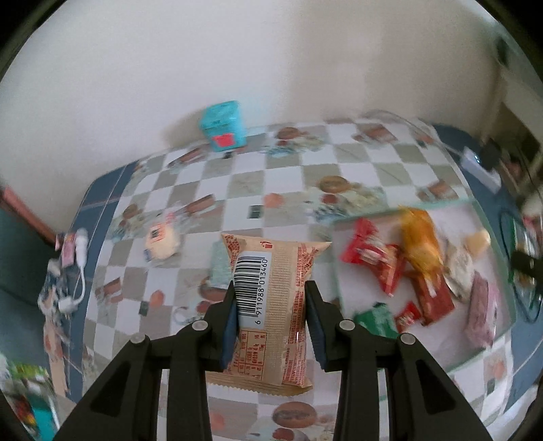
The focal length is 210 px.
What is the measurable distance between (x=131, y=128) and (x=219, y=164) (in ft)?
1.003

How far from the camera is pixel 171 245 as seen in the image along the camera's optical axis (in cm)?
29.7

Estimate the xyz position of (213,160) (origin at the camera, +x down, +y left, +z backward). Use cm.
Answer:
(-15.7, 12.3, -42.0)

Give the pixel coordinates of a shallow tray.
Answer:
[335, 257]

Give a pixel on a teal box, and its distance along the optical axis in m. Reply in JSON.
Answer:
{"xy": [222, 125], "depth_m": 0.360}

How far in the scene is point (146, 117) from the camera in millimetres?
402

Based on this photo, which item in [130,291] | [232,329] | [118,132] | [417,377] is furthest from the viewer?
[118,132]

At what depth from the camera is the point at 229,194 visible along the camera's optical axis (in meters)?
0.358

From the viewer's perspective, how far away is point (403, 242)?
0.767 feet

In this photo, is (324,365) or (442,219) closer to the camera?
(324,365)

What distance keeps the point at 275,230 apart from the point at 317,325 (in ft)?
0.752

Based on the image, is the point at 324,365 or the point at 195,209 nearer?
the point at 324,365

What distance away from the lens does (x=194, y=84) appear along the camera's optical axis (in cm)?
34.9

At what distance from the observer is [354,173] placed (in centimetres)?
33.3

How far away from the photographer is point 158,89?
1.126ft

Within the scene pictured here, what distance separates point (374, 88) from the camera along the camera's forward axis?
340 millimetres

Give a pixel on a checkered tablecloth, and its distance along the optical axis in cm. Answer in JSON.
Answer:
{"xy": [237, 179], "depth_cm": 37.4}

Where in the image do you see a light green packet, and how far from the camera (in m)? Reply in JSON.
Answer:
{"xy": [221, 265], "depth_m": 0.265}

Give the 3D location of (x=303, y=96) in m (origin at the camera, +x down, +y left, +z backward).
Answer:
(-0.299, -0.072, -0.383)

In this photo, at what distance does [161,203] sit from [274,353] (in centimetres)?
39.2

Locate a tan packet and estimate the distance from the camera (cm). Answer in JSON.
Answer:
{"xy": [278, 305], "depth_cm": 9.7}

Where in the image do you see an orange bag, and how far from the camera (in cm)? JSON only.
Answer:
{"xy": [421, 241], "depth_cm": 19.3}

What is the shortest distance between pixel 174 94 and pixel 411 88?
1.818ft
